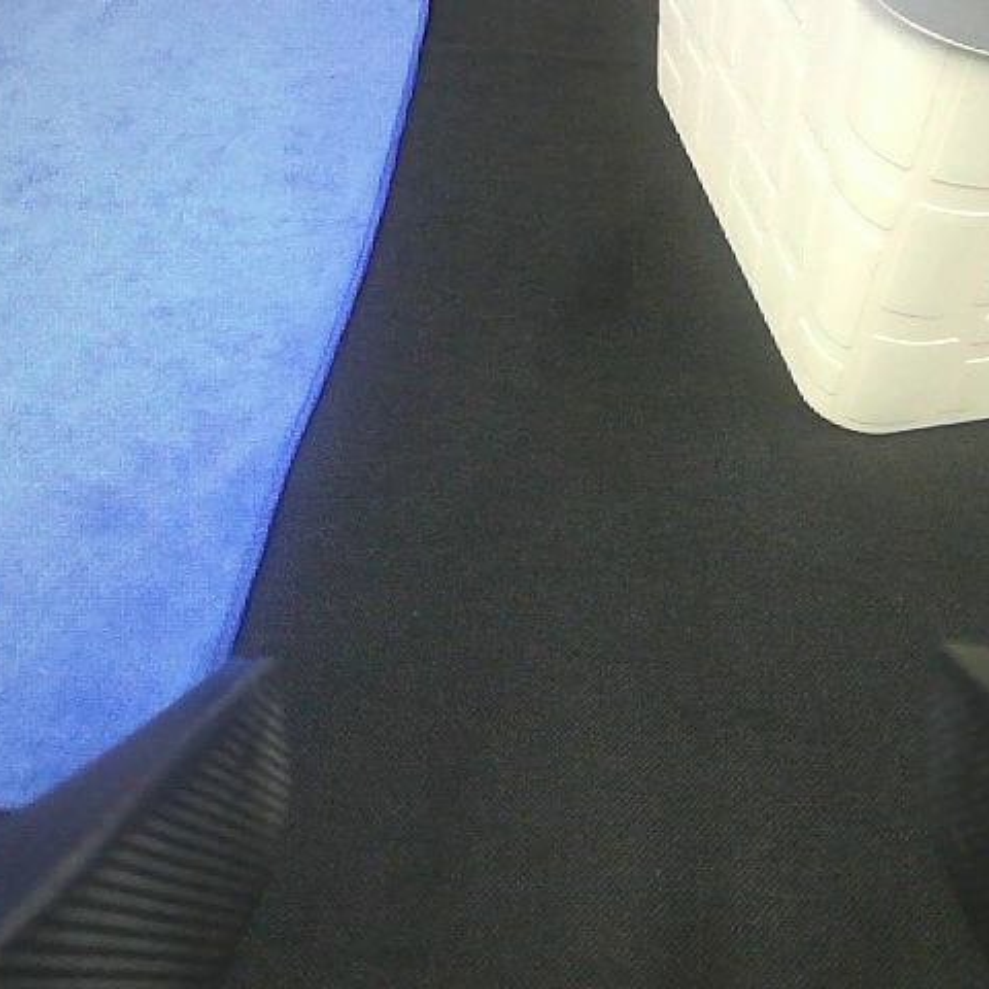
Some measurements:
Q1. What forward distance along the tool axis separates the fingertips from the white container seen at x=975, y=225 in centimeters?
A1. 26.3 cm

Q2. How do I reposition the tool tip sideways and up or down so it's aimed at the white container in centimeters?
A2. right: 13.7 cm and up: 1.9 cm

